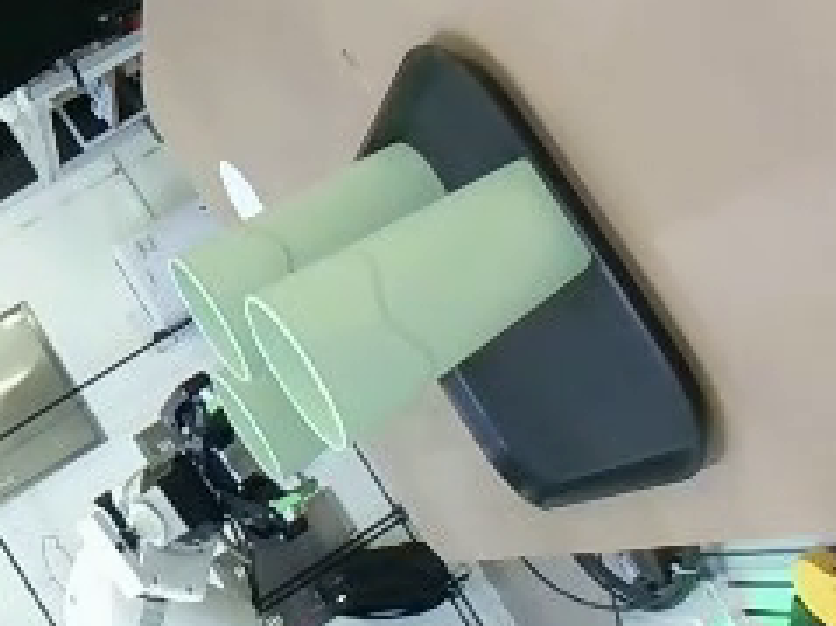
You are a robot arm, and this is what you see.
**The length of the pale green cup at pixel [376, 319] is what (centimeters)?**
16.4 cm.

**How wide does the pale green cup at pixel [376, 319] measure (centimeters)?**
7.2 cm.

